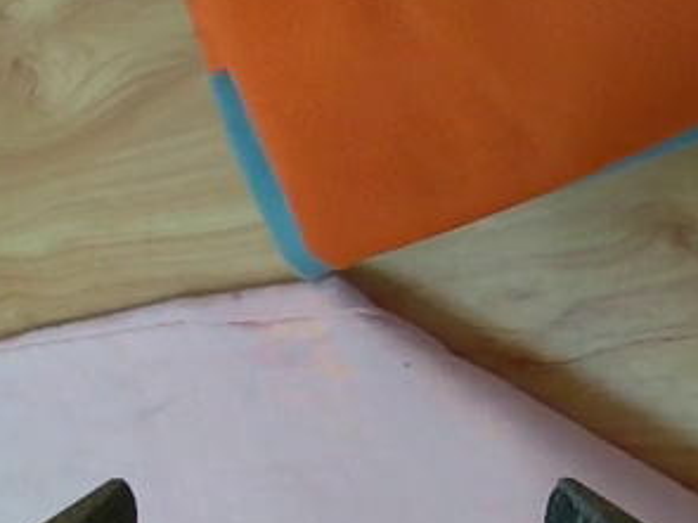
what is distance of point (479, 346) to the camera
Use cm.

roughly 20.6 centimeters

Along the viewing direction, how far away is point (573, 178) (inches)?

roughly 6.1 inches

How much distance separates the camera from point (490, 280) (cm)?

roughly 20.0 centimeters

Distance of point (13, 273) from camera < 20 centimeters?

no

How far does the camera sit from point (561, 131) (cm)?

roughly 15.1 centimeters

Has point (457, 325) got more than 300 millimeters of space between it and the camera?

no

